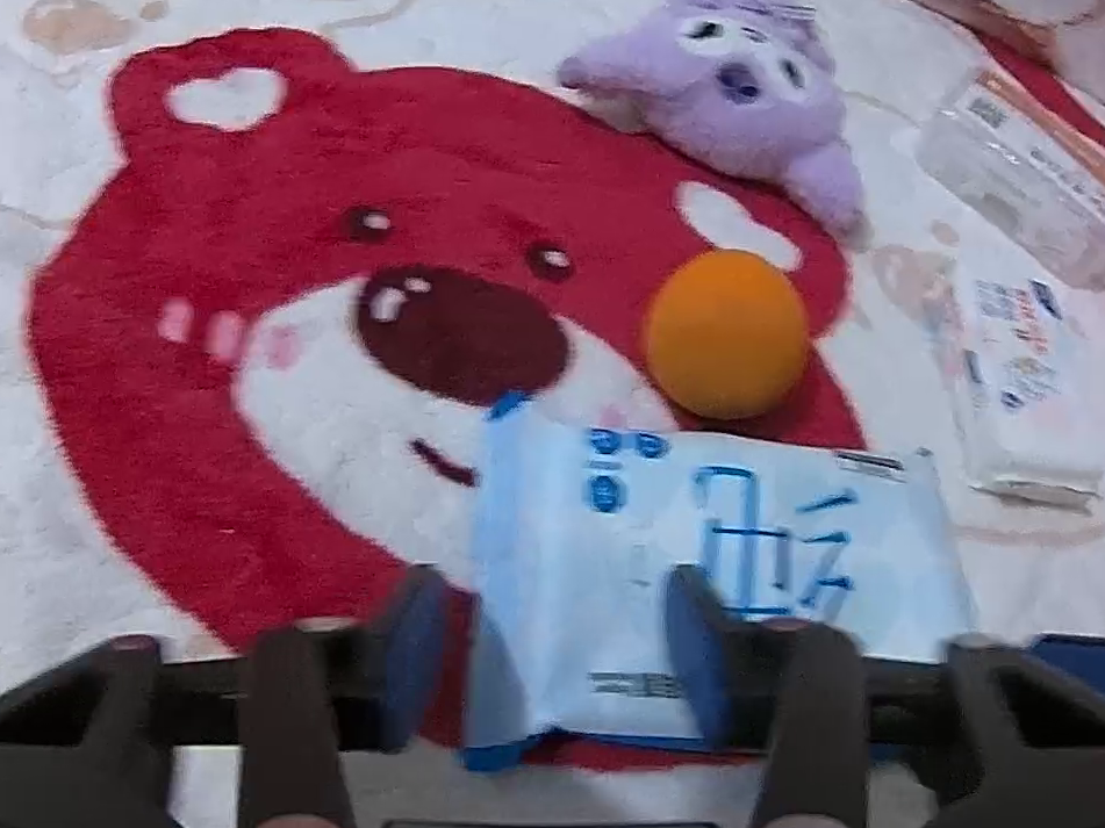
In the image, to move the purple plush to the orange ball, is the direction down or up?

down

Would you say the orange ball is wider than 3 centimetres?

yes

